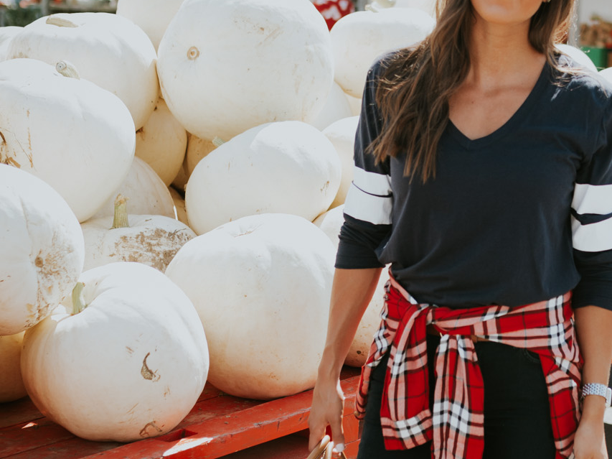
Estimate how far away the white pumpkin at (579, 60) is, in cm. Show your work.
Edges: (559, 43), (596, 72)
Real span ≈ 12.0 cm
Apparent span = √((596 − 559)² + (72 − 43)²) = 47 px
Focal length ≈ 1220 px
Depth = focal length × real span / apparent span = 1220 × 12.0 / 47 = 311.5 cm
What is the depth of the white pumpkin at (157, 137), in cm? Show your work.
Edges: (136, 132), (178, 172)
Real span ≈ 20.4 cm
Apparent span = √((178 − 136)² + (172 − 132)²) = 58 px
Depth = focal length × real span / apparent span = 1220 × 20.4 / 58 = 429.1 cm
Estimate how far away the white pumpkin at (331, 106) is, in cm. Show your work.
Edges: (340, 87), (318, 129)
Real span ≈ 18.0 cm
Apparent span = √((340 − 318)² + (129 − 87)²) = 47 px
Depth = focal length × real span / apparent span = 1220 × 18.0 / 47 = 467.2 cm
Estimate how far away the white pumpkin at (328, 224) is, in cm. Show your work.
Edges: (336, 206), (336, 249)
Real span ≈ 13.5 cm
Apparent span = 249 − 206 = 43 px
Depth = focal length × real span / apparent span = 1220 × 13.5 / 43 = 383.0 cm
